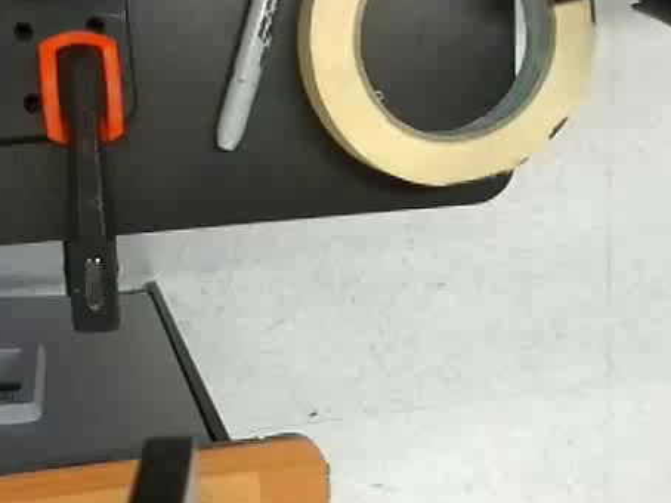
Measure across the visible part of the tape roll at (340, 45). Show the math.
Real size ≈ 16.2 cm
Edge pixels: (297, 31), (593, 31)
Apparent size = 593 − 297 = 296 px
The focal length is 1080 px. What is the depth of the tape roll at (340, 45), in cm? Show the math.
Distance = focal length × real size / apparent size = 1080 × 16.2 / 296 = 59.1 cm
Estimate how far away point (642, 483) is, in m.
1.302
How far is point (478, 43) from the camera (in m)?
0.588
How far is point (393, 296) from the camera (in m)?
1.197
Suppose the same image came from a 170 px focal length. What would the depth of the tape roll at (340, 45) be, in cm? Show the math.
Distance = focal length × real size / apparent size = 170 × 16.2 / 296 = 9.3 cm
